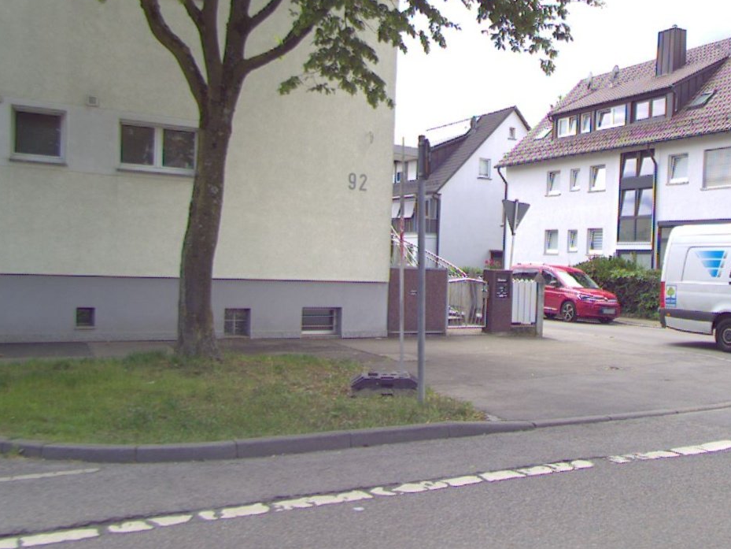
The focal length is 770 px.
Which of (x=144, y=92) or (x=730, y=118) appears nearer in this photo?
(x=144, y=92)

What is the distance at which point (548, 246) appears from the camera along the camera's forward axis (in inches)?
1455

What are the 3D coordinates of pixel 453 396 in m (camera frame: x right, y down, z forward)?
(0.96, 1.26, 8.29)

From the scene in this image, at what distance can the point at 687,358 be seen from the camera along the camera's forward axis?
41.3ft

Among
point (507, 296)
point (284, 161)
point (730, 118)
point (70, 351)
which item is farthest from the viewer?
point (730, 118)

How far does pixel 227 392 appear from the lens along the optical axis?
27.6ft

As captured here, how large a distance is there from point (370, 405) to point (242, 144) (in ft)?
23.0

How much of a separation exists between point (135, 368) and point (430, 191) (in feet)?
130

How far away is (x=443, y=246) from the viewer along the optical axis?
47537mm

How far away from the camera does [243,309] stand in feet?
45.8

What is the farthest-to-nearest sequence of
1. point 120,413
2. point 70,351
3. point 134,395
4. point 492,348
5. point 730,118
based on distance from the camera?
1. point 730,118
2. point 492,348
3. point 70,351
4. point 134,395
5. point 120,413

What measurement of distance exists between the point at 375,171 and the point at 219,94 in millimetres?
5200

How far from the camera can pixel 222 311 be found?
13.9m

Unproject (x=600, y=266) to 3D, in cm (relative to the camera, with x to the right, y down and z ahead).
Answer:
(847, -27, 2708)

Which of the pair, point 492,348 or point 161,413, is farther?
point 492,348

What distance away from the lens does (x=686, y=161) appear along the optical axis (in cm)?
2898

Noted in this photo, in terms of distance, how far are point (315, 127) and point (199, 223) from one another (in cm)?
487

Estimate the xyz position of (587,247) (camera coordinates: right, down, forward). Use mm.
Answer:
(10086, -1168, 34246)

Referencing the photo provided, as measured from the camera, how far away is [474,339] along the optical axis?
1435cm

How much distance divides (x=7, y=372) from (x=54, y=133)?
16.8 feet

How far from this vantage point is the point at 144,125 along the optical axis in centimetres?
1335

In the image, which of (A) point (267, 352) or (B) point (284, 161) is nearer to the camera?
(A) point (267, 352)

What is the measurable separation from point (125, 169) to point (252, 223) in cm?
218
